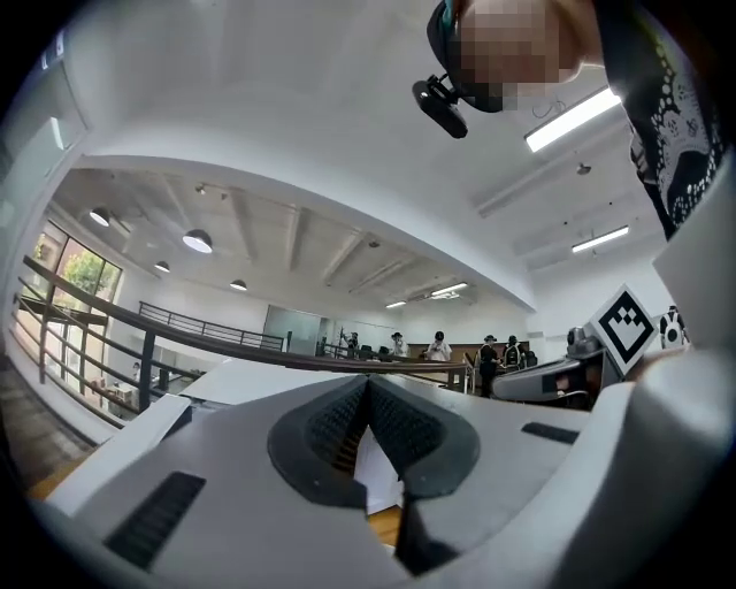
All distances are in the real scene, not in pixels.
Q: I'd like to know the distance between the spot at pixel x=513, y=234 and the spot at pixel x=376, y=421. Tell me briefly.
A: approx 13.2 feet
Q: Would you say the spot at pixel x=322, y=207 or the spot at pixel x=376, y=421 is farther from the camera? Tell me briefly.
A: The spot at pixel x=322, y=207 sits farther back.
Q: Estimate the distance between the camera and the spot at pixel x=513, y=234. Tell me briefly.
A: The depth is 8.8 feet.
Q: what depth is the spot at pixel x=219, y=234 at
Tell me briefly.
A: Estimated at 11.1 feet.
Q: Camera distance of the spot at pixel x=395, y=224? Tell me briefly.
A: It's roughly 4.8 feet from the lens.
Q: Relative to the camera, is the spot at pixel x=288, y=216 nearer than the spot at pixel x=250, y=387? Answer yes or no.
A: no
